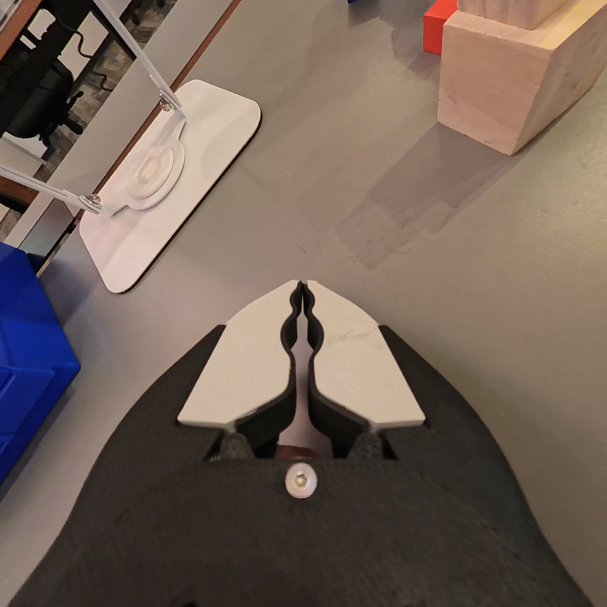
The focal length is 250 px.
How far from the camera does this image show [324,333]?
0.298ft

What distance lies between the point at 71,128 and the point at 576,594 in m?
2.610

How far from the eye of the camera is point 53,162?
271.6 cm

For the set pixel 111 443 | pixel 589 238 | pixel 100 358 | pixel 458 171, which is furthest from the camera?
pixel 100 358

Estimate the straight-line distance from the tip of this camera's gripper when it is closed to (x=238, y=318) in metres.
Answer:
0.054

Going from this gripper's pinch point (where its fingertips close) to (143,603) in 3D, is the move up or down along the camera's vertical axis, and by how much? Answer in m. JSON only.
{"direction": "down", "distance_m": 0.053}

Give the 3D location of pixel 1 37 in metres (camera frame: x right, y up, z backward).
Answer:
(-1.052, 0.928, -0.888)

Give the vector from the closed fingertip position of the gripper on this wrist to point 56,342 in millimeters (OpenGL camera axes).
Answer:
(-236, -47, -101)

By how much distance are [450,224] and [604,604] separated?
0.156 m

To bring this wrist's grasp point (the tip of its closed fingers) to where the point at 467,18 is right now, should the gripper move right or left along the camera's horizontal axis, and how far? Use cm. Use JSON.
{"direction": "right", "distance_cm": 7.1}

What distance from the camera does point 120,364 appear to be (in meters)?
0.218

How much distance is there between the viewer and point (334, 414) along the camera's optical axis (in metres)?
0.067

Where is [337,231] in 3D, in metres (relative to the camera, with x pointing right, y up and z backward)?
(0.022, 0.048, -0.168)

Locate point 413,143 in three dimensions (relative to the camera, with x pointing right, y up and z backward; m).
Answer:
(0.070, 0.102, -0.163)

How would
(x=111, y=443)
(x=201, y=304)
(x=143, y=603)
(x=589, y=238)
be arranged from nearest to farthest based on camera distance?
1. (x=143, y=603)
2. (x=111, y=443)
3. (x=589, y=238)
4. (x=201, y=304)

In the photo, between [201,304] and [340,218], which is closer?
[340,218]

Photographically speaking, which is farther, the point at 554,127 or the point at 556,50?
the point at 554,127

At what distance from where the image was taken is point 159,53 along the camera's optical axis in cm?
36.7

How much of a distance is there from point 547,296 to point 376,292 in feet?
0.246

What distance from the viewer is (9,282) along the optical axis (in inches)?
10.78

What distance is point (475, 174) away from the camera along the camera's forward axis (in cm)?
14.2

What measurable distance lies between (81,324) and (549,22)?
0.379 metres

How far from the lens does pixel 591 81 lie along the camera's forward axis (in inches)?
4.92

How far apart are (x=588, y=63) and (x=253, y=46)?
29.2 cm

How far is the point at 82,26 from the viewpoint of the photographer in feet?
9.149

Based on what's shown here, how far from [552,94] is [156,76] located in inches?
11.76

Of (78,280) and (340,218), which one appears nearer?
(340,218)
